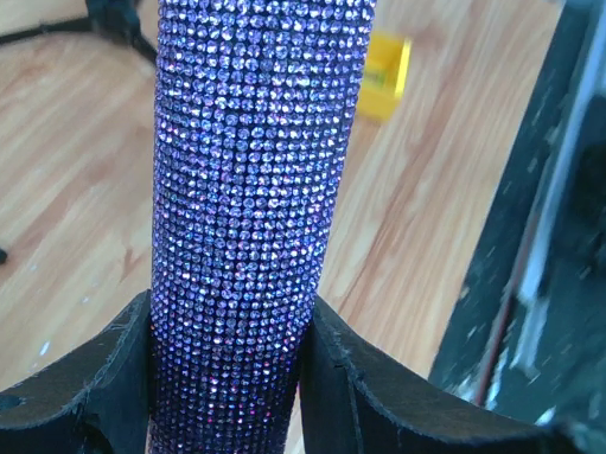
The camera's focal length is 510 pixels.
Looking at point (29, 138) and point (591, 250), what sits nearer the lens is point (29, 138).
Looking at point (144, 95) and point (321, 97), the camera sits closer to point (321, 97).
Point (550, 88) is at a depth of 53.2 centimeters.
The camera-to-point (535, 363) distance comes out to 36.0 centimeters.
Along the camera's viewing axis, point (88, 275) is 31.2 centimeters out.
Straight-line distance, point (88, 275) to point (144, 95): 16.0 centimeters.
